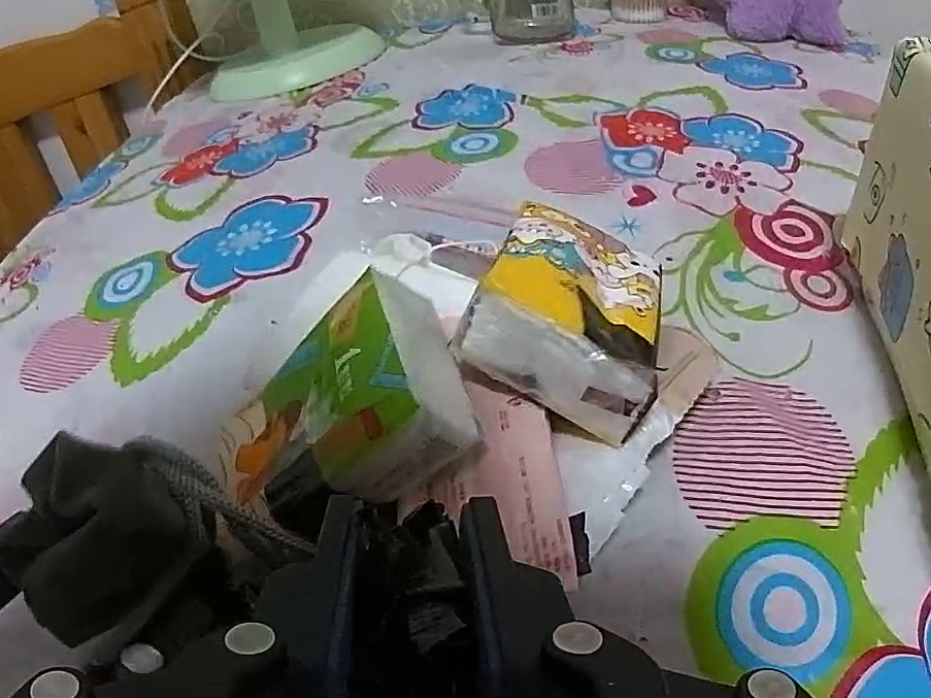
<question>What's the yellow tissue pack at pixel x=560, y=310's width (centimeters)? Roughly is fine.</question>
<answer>Around 5cm.</answer>
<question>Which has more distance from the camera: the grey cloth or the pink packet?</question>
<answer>The pink packet.</answer>
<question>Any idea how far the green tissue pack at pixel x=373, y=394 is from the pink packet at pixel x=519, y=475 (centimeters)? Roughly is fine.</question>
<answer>Around 4cm.</answer>
